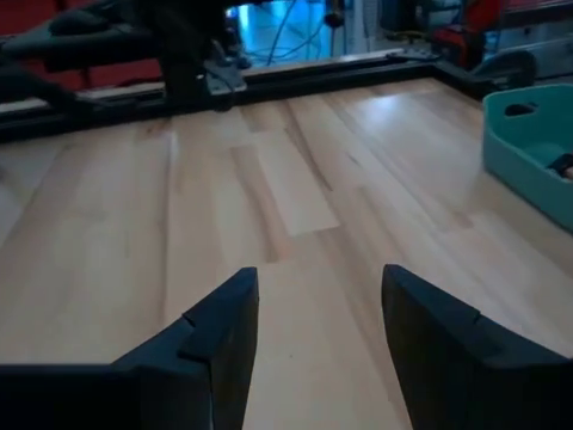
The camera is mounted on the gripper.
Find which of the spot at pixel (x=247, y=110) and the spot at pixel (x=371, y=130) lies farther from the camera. the spot at pixel (x=247, y=110)
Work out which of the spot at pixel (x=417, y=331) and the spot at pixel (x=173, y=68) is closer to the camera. the spot at pixel (x=417, y=331)
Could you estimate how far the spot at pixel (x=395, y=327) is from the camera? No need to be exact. 92 millimetres
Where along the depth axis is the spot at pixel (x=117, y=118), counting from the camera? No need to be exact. 509 millimetres
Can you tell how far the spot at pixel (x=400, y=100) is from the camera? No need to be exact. 511 millimetres
